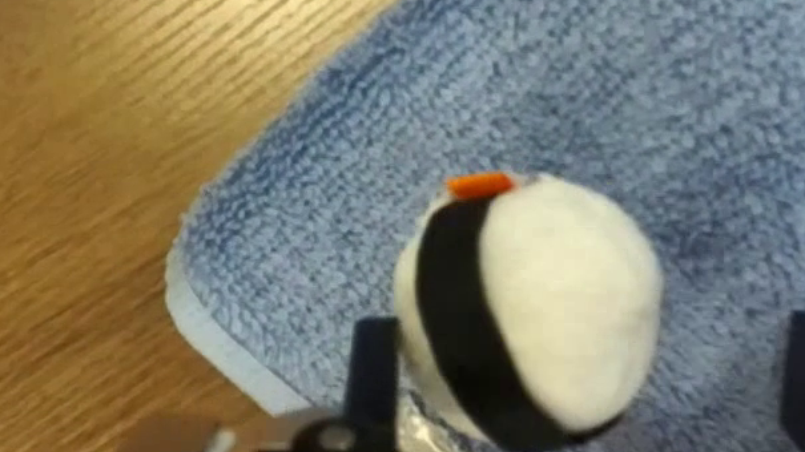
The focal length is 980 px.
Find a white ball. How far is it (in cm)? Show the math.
Position in the image: (576, 299)
Endpoints: (398, 261), (652, 361)
Size in pixels = √((652 - 398)² + (361 - 261)²) = 273 px
Actual size ≈ 4.3 cm
Depth = focal length · actual size / size in pixels = 980 · 4.3 / 273 = 15.4 cm
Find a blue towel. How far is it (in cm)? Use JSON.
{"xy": [783, 73], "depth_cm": 16.4}
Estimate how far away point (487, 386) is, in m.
0.146
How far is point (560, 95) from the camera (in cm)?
17.3
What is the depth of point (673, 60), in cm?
16.7
